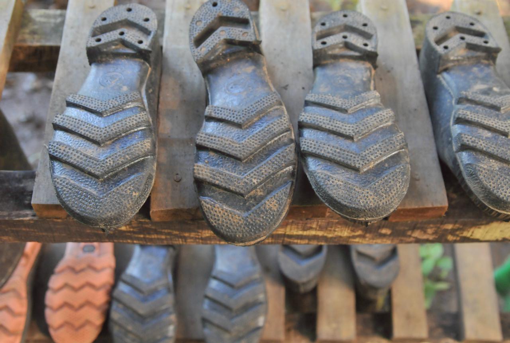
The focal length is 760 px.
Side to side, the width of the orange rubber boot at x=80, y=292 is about 9.7 centimeters.
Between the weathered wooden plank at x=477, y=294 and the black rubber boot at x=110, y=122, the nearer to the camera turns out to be the black rubber boot.
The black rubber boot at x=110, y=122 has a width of 11.4 centimeters.
